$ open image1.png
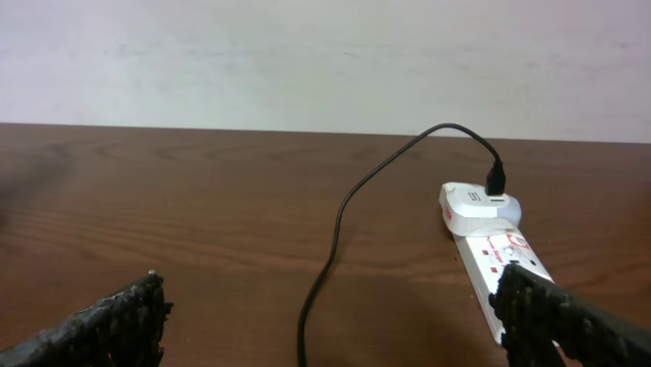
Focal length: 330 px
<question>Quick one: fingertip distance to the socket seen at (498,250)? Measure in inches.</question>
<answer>about 10.8 inches</answer>
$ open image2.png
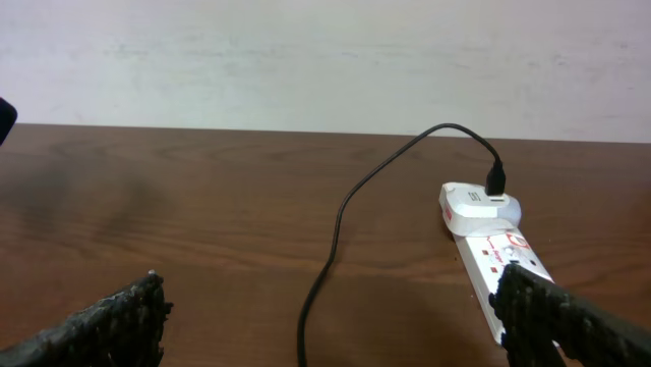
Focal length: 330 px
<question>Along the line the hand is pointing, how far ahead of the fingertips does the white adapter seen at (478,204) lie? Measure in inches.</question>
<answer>about 8.4 inches</answer>
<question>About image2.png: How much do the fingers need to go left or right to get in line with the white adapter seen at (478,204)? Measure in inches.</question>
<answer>right by 5.9 inches</answer>
